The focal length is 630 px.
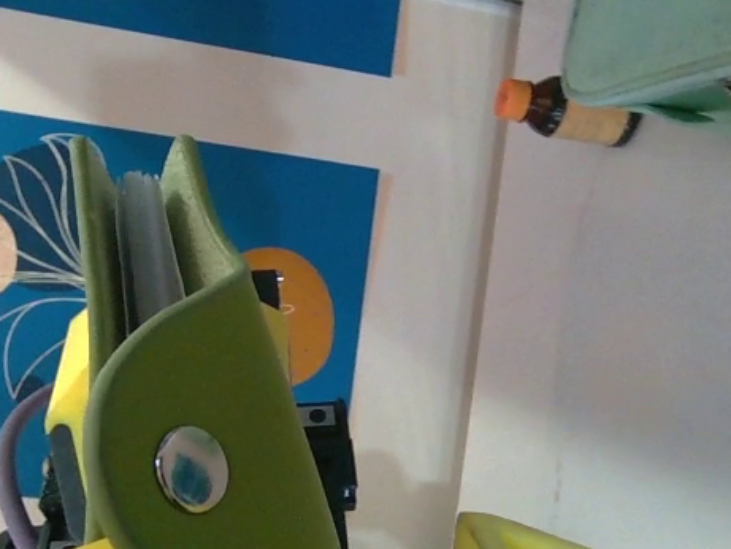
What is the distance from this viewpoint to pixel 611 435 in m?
0.446

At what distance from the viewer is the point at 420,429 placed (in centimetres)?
73.7

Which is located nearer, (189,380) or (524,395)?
(189,380)

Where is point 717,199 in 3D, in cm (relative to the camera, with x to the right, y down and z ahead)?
(20.9, -4.4, 38.4)

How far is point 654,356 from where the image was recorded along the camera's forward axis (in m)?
0.415

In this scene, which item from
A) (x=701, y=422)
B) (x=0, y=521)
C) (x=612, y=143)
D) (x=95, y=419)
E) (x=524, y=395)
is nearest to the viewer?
(x=95, y=419)

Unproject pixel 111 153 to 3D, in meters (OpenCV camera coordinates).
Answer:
(-0.280, -0.133, 0.681)

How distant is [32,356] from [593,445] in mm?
570

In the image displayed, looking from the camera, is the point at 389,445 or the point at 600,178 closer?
the point at 600,178

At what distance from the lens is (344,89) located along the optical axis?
0.739m

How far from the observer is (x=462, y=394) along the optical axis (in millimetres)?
748

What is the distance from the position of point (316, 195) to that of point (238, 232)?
99 mm

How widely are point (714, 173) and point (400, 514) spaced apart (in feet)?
1.680

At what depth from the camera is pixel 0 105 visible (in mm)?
661

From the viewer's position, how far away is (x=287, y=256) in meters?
0.714

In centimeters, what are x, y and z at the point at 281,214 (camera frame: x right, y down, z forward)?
(-9.6, -6.7, 71.5)

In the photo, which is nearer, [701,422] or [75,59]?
[701,422]

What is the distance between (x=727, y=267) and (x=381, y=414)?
1.444 feet

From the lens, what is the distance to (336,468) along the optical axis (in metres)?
0.203

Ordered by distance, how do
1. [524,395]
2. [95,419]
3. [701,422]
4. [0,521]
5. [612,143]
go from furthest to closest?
[0,521] > [524,395] > [612,143] > [701,422] > [95,419]

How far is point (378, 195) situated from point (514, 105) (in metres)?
0.290

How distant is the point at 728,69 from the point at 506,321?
397mm

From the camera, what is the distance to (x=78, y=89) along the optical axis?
67.7 centimetres
